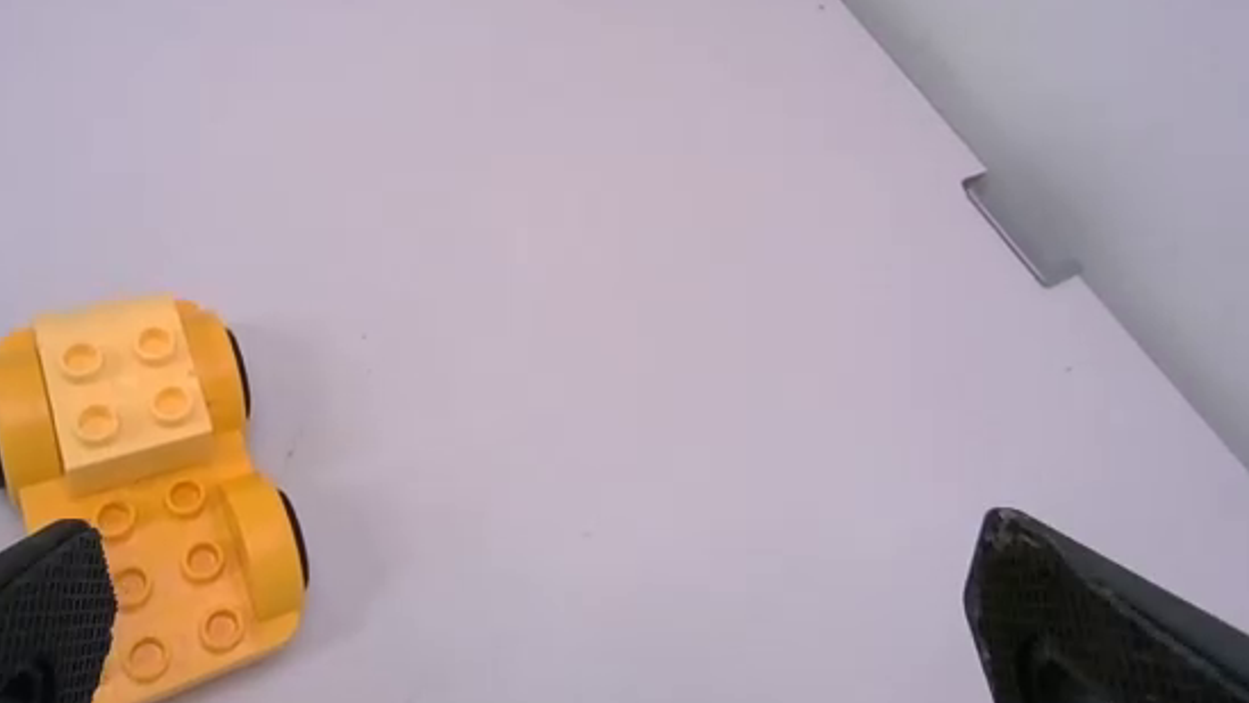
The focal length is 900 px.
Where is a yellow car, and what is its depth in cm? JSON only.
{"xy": [144, 499], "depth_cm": 20.9}
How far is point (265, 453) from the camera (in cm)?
24.6
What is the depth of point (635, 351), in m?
0.311
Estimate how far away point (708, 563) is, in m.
0.274
